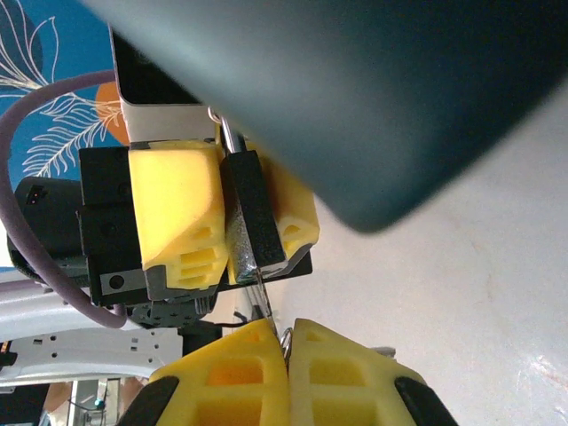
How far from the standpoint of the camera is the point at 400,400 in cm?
5.7

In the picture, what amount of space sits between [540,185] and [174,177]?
0.147 meters

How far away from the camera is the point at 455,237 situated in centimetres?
18.8

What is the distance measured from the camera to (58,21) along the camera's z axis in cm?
61.7

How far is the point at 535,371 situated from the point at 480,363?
28 mm

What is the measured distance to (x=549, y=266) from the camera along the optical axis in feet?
0.455

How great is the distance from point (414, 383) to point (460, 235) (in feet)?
0.468

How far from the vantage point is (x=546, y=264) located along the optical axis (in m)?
0.140

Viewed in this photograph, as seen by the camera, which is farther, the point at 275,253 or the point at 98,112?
the point at 98,112

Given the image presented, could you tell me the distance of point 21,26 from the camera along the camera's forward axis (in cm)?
60.6

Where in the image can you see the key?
(259,298)

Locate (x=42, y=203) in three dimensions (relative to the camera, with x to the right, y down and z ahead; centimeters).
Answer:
(-13.5, -0.4, 19.4)

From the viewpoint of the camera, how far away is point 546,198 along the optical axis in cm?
14.1

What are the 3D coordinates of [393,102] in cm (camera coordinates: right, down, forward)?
(1.3, -1.3, 4.0)

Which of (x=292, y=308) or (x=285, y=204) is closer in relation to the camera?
(x=285, y=204)

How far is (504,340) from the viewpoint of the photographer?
0.512 feet

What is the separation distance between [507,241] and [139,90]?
17.7 centimetres

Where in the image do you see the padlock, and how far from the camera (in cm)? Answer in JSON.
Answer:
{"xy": [254, 209], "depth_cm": 8.1}

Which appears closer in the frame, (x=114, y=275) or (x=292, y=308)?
(x=114, y=275)
